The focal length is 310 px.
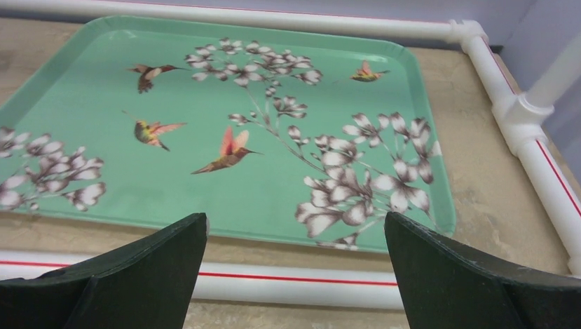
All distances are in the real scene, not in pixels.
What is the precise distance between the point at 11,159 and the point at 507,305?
1.279 feet

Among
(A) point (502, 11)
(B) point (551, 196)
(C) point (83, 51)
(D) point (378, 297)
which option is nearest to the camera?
(D) point (378, 297)

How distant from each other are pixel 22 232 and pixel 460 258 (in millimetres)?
321

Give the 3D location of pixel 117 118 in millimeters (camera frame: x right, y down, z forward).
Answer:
(-186, -49, 330)

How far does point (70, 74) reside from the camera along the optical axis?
37.2cm

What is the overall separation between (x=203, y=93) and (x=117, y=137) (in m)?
0.10

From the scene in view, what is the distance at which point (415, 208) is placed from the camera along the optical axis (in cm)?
27.5

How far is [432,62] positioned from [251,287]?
38.5cm

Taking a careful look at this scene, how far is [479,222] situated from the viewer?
27.2 centimetres

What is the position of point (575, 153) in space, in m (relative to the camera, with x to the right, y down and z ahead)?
(0.325, -0.013, 0.335)

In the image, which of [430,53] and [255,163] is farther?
[430,53]

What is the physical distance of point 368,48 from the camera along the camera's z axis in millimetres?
420

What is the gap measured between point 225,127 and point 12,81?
0.27m

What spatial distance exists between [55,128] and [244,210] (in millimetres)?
223

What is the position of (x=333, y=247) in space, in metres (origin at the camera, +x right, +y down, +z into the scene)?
(0.033, 0.064, 0.234)

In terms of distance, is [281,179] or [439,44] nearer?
[281,179]

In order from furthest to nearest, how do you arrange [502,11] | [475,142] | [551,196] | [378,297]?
[502,11]
[475,142]
[551,196]
[378,297]

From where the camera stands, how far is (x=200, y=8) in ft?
1.45

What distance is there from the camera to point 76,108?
1.109 feet

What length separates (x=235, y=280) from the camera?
0.691 feet

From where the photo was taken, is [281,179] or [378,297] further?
[281,179]

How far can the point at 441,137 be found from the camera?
1.101 feet

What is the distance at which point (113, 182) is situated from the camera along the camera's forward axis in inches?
11.11
